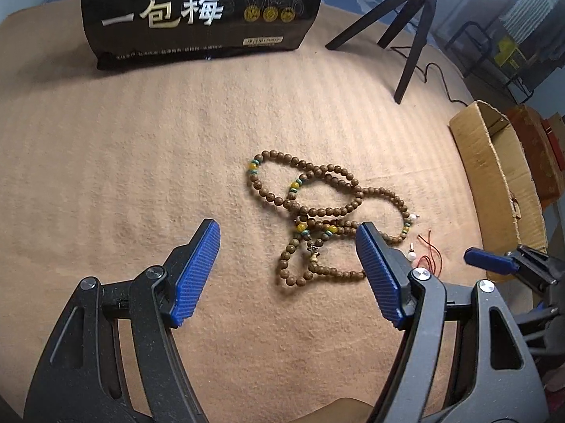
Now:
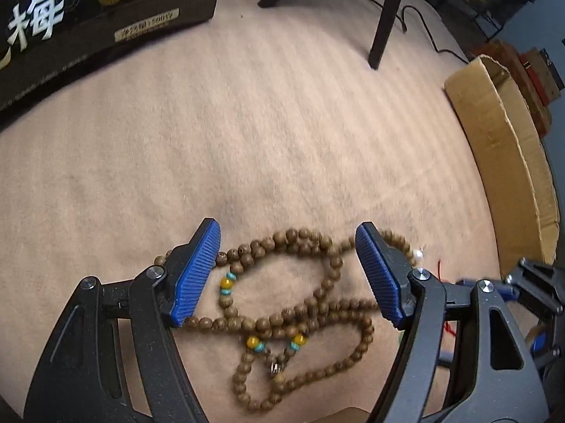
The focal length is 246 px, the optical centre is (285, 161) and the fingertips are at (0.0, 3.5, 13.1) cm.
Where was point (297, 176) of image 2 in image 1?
[341, 146]
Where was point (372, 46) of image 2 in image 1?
[397, 87]
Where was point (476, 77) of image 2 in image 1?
[471, 115]
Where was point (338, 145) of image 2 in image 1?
[367, 137]
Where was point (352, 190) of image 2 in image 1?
[372, 163]
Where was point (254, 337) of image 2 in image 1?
[303, 222]
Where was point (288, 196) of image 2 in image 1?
[334, 154]
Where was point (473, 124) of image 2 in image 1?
[467, 150]
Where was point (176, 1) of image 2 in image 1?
[283, 32]
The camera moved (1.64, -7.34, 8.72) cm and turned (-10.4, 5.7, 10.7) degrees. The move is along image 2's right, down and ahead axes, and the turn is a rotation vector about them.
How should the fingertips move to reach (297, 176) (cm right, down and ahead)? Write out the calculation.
Same point in image 1: (341, 146)
Lens distortion: small
Without the rotation = (341, 146) rotated by (10.4, -5.7, -10.7) degrees = (309, 93)
Shift in y = 93 - 176 = -83 px
Pixels from centre = 93 - 161 = -68 px
Depth = (focal length × move down - pixels from centre × move ahead) / shift = (246 × (-7.34) - (-68) × 8.72) / (-83) = (-1805.64 - (-592.96)) / (-83) = -1212.68 / (-83) = 14.6 cm
Right of the camera = (x - centre x) × depth / focal length = (297 - 285) × 14.6 / 246 = 0.7 cm
Down from the camera = (y - centre y) × depth / focal length = (176 - 161) × 14.6 / 246 = 0.9 cm
Offset = (right, down, depth) - fingertips = (0.7, 0.9, 14.6) - (0.0, 3.5, 13.1) = (0.7, -2.6, 1.5) cm
Between the fingers? no
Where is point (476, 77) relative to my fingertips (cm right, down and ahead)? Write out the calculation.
Same point in image 1: (471, 115)
Lens distortion: large, but it mostly cancels out here
Without the rotation = (471, 115) rotated by (10.4, -5.7, -10.7) degrees = (430, 39)
Shift in x = 430 - 476 = -46 px
Pixels from centre = 430 - 285 = 145 px
Depth = (focal length × move right - pixels from centre × move ahead) / shift = (246 × 1.64 - 145 × 8.72) / (-46) = (403.44 - 1264.4) / (-46) = -860.96 / (-46) = 18.7 cm
Right of the camera ≈ 20.1 cm
Down from the camera ≈ -8.7 cm
Offset = (right, down, depth) - fingertips = (20.1, -8.7, 18.7) - (0.0, 3.5, 13.1) = (20.1, -12.2, 5.6) cm
Between the fingers? no
